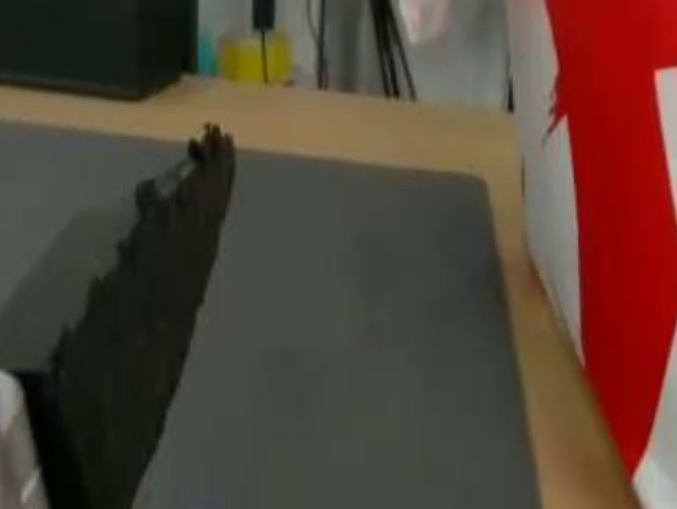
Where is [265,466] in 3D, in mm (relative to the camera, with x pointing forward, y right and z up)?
(283, -28, -61)

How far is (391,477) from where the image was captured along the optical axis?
11.03 inches

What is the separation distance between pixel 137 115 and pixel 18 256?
0.283m

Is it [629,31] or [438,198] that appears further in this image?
[438,198]

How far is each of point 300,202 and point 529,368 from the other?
222mm

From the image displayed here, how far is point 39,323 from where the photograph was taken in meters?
0.086

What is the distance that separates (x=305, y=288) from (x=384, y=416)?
112 mm

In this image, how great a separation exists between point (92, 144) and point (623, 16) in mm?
487

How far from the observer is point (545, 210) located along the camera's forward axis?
0.286 metres

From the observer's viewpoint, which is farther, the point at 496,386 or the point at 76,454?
the point at 496,386

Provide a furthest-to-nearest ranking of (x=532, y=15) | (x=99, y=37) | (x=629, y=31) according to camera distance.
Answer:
1. (x=99, y=37)
2. (x=532, y=15)
3. (x=629, y=31)

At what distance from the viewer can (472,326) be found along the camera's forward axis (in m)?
0.379

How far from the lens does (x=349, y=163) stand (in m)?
0.606

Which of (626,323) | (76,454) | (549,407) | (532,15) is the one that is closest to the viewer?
(76,454)

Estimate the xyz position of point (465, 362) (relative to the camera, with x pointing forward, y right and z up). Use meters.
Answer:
(0.349, 0.063, -0.040)

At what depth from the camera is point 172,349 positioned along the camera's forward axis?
0.353ft

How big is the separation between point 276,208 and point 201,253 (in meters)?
0.393

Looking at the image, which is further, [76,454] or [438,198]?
[438,198]

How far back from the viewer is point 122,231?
9.9cm

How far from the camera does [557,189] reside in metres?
0.267

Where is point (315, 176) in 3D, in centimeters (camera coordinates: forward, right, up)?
(57.1, -1.8, 4.8)

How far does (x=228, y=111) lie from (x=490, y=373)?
18.24 inches

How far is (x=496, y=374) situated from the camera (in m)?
0.342
